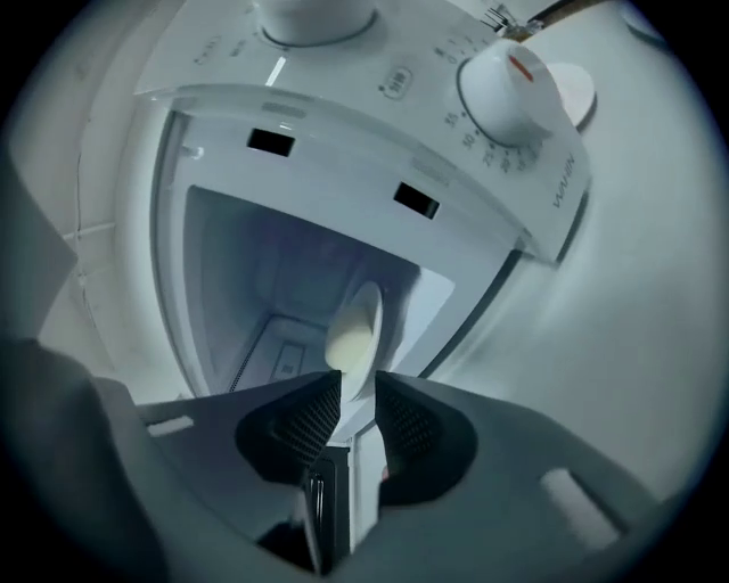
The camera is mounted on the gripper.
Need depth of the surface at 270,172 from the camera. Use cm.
6.9
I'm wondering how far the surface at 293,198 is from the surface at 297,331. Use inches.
14.9
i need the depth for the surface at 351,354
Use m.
0.184
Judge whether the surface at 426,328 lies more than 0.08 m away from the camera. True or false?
true
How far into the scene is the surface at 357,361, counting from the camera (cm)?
18.1
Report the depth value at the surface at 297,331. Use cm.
40.0
